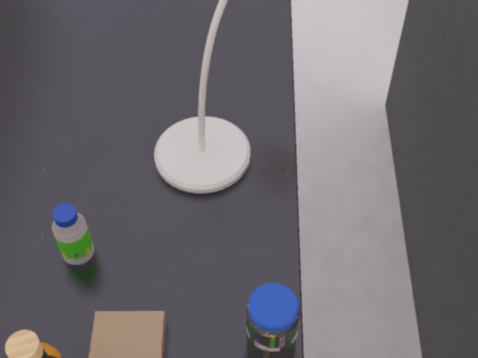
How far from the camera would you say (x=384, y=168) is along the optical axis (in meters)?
2.06

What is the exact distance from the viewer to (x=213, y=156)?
3.413 feet

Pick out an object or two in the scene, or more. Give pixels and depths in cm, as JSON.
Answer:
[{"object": "bottle", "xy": [72, 234], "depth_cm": 89.5}]

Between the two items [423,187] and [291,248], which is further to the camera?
[423,187]

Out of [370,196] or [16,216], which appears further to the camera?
[370,196]

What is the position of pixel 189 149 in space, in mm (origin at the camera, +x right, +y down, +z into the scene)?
(-75, -45, 1049)

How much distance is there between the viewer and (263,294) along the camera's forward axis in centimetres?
78.6

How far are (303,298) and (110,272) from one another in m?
0.94

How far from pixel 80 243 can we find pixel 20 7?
0.59m

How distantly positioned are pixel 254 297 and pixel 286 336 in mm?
57

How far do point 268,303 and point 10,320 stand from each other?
0.35 m

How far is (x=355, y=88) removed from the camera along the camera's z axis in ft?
7.44

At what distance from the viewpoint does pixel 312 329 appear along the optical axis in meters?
1.74

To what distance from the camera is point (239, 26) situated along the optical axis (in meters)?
1.25

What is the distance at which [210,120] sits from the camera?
3.561ft

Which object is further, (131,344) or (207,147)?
(207,147)

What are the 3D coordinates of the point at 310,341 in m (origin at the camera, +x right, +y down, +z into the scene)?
(0.177, 0.405, 1.721)

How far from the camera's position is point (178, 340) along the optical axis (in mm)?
877
